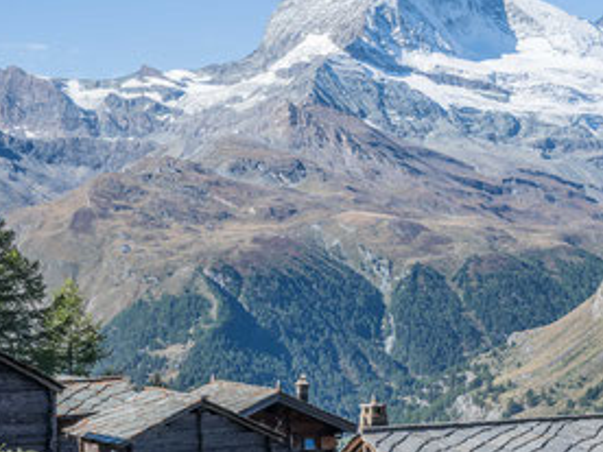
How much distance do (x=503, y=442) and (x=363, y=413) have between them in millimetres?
5890

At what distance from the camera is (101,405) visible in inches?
1846

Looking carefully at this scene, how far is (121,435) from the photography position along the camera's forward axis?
40.4 metres

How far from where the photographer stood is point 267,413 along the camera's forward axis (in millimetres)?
46686

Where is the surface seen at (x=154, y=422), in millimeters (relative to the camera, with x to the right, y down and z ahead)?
(-5697, 7651, 40578)

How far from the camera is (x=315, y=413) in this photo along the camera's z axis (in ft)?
154

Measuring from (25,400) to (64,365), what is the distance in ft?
122

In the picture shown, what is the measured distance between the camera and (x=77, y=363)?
255 ft

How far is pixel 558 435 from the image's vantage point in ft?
122

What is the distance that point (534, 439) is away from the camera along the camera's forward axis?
36796mm

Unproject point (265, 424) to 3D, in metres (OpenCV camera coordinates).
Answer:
(-1.57, 8.83, 46.00)

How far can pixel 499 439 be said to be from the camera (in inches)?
1437

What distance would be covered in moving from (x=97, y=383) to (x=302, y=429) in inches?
421

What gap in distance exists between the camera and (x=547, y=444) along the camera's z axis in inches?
1436

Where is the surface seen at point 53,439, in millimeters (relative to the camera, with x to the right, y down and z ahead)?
(-9185, 7976, 39073)
